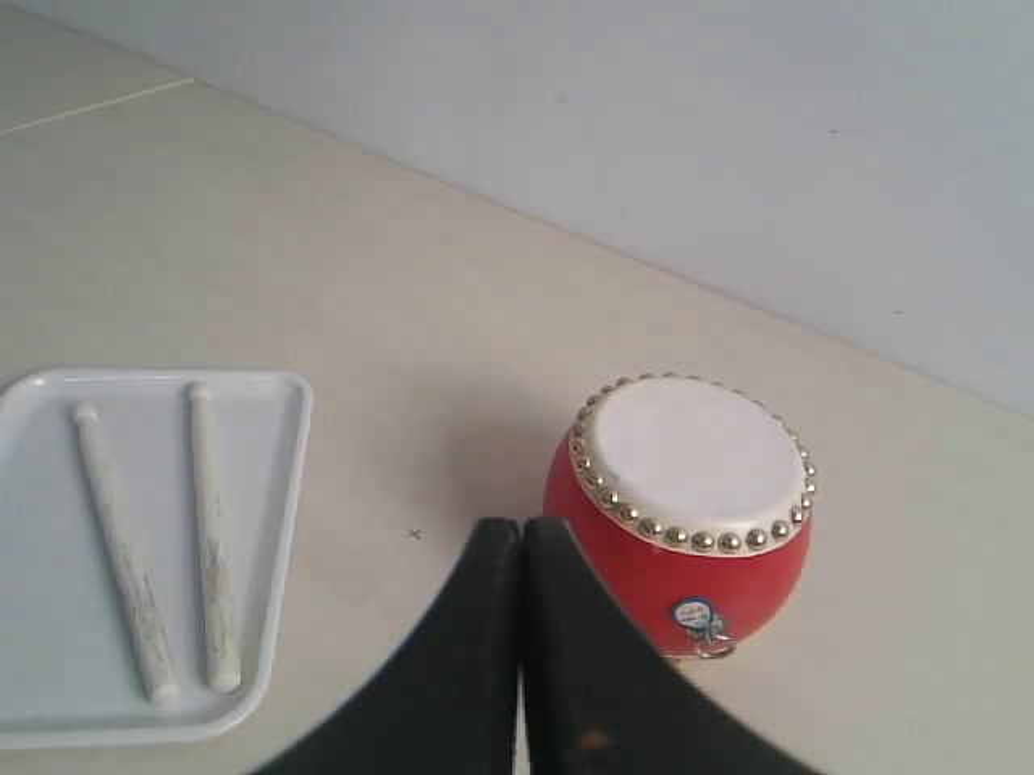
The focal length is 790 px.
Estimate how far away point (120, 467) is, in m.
0.488
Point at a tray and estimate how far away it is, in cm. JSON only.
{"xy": [70, 674], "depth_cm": 38.4}
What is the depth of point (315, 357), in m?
0.590
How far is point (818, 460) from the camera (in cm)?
55.1
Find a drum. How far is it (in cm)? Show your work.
Position in the image: (680, 483)
Edges: (597, 392), (780, 605)
Size in pixels = sqrt((780 - 597)^2 + (605 - 392)^2) = 281 px
Real size ≈ 13.7 cm
Depth = focal length * real size / size in pixels = 790 * 13.7 / 281 = 38.5 cm
